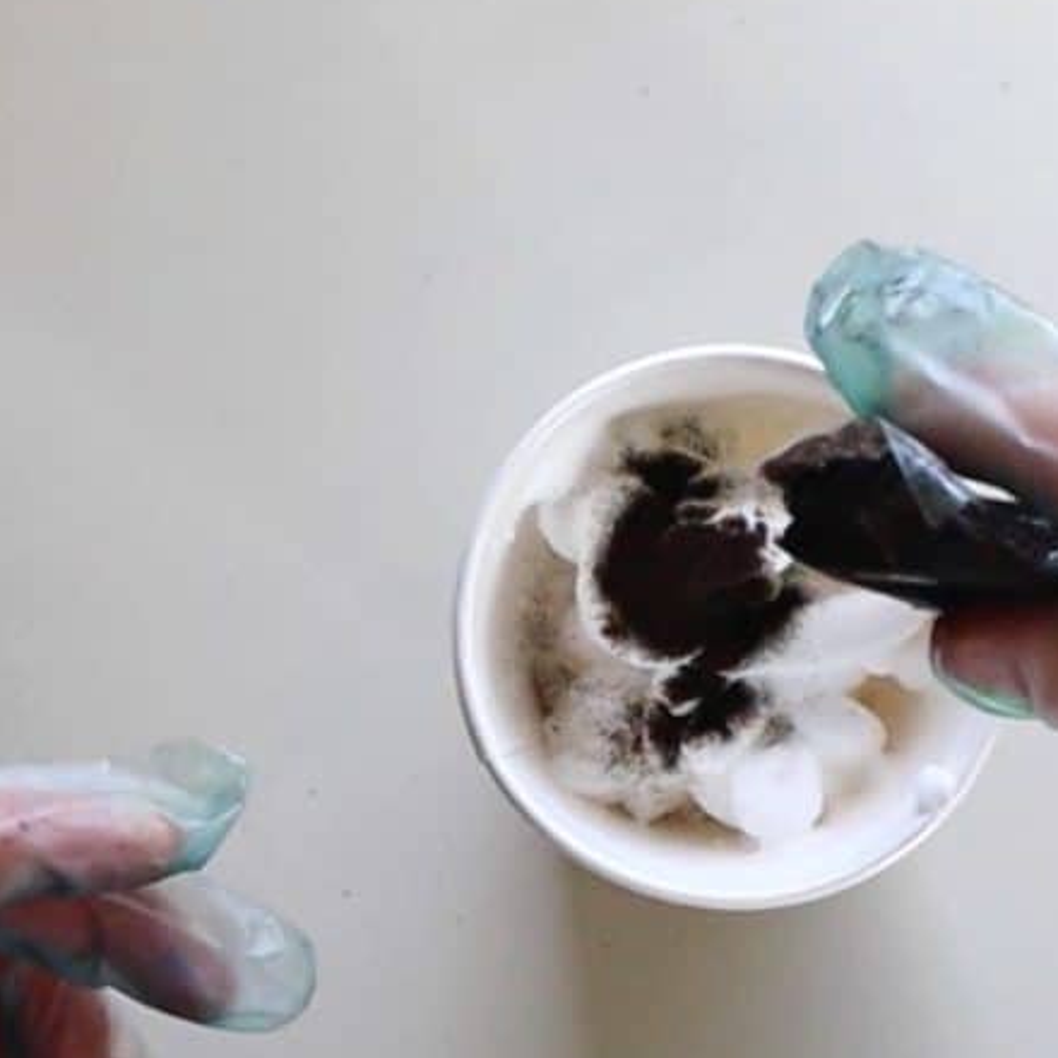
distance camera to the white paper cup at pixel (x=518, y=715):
49.6 cm.
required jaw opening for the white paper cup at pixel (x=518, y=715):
9.5 cm.
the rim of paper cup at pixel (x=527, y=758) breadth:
9.0 cm.
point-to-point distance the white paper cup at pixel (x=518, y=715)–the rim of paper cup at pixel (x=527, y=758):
0.8 cm.
